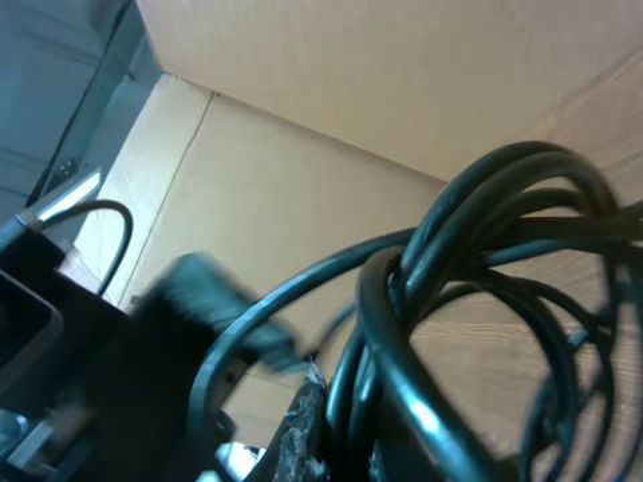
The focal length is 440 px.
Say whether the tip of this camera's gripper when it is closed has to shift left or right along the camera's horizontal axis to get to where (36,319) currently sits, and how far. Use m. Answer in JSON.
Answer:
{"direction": "left", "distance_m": 0.111}

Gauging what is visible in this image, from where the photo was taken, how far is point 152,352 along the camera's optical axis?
0.186 metres

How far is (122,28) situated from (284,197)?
3.356 metres

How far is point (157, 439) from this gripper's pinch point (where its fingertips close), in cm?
12.5

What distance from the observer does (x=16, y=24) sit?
11.191 feet

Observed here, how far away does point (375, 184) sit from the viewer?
1.161 metres

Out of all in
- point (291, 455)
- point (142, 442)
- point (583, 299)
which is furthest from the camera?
point (583, 299)

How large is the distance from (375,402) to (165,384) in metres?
0.137

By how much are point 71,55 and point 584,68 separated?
3.920m

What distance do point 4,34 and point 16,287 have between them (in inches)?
164.16

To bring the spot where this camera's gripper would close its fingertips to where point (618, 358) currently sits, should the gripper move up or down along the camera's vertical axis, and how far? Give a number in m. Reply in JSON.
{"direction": "down", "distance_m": 0.089}

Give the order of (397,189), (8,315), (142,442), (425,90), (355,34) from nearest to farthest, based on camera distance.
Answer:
(8,315) < (142,442) < (355,34) < (425,90) < (397,189)

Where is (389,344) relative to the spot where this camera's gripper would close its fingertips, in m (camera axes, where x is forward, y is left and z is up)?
(-0.025, -0.002, 0.018)

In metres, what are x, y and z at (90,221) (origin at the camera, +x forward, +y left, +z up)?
(1.082, 0.545, 0.046)

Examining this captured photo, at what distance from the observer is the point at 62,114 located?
11.289ft

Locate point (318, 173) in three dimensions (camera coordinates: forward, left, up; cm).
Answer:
(114.8, 0.6, 17.7)

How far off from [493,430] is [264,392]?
582mm

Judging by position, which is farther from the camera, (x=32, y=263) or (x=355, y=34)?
(x=355, y=34)

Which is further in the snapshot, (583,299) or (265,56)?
(265,56)

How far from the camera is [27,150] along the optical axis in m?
3.305

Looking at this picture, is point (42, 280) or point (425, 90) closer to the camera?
point (42, 280)

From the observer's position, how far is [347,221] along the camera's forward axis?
1.137 meters

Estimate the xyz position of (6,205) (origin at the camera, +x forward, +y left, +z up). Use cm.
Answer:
(319.0, 216.5, 24.6)

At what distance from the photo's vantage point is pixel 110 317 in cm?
18.3

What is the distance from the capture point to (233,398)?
3.393 feet

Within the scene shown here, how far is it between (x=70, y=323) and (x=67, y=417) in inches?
1.39

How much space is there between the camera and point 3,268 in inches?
6.23
